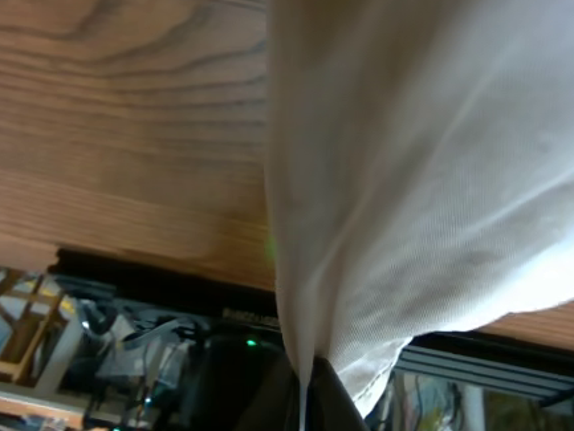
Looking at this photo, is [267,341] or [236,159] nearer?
[236,159]

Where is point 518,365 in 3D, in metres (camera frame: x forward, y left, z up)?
(0.305, -0.170, -0.110)

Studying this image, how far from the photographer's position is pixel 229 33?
0.143 metres

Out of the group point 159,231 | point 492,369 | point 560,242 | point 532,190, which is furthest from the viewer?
point 492,369

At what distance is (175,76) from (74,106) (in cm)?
5.5

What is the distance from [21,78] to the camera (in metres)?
0.180

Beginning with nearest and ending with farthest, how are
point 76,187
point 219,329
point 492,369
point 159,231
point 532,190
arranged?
point 532,190, point 76,187, point 159,231, point 219,329, point 492,369

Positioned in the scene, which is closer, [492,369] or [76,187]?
[76,187]

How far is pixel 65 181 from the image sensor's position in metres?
0.236

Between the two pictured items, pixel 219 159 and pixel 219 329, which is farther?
pixel 219 329

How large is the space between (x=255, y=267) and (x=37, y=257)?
180mm

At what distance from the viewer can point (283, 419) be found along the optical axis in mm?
64

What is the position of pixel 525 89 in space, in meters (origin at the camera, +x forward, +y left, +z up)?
(0.139, -0.079, 0.042)

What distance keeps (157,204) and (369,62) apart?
0.475 feet

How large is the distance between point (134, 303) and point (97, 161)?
0.377 ft

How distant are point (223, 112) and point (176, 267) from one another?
156 millimetres

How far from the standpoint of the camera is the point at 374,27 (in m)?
0.131

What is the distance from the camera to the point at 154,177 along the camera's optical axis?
21.7 centimetres

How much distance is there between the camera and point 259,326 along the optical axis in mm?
284

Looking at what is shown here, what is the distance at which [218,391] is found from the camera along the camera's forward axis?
263 mm

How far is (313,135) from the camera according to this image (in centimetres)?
16.8

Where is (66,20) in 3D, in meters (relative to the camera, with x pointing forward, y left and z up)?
(0.152, 0.076, 0.067)
